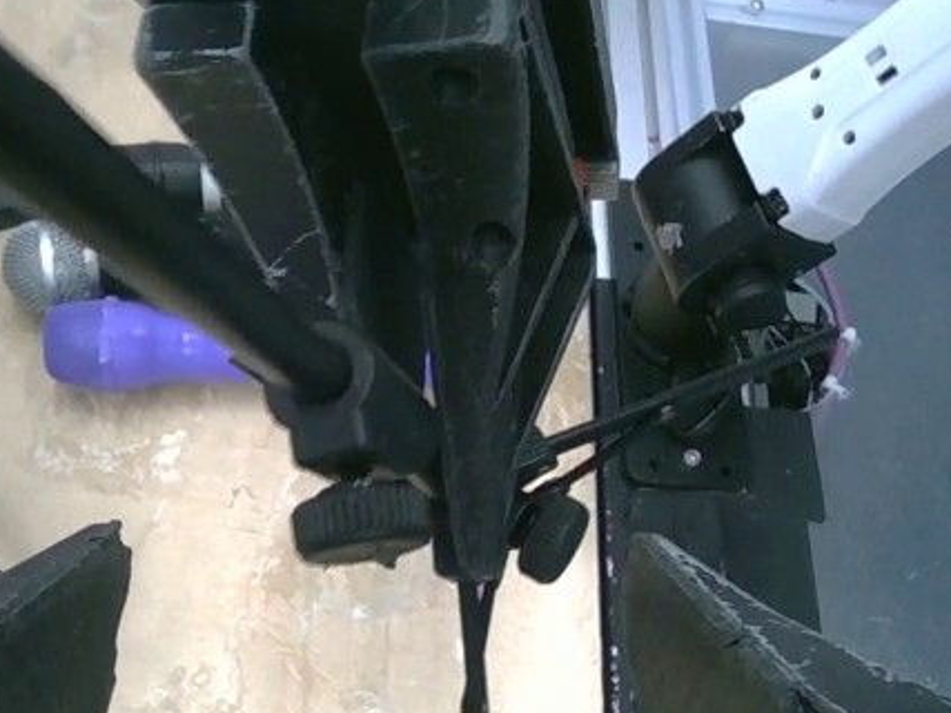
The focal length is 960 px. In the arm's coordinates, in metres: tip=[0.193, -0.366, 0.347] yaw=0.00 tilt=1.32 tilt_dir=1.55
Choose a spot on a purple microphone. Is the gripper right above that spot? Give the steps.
Purple microphone: pixel (119, 348)
Spot straight below the gripper: (375, 548)
Error right in the image ≈ -0.118 m
Error up in the image ≈ 0.189 m
Image right, in the arm's axes = (cos(yaw), sin(yaw)) = (cos(0.00), sin(0.00)) = (1.000, 0.000)
Image up, in the arm's axes = (-sin(yaw), cos(yaw)) = (0.000, 1.000)
Move = error right × image right + error up × image up = -0.118 × (1.000, 0.000) + 0.189 × (0.000, 1.000) = (-0.118, 0.189) m
New position = tip + move = (0.193, -0.366) + (-0.118, 0.189) = (0.075, -0.177) m
Distance to move = √((-0.118)² + 0.189²) = 0.223 m
Lined up (within 0.02 m)? 0.223 ≥ 0.02, so no
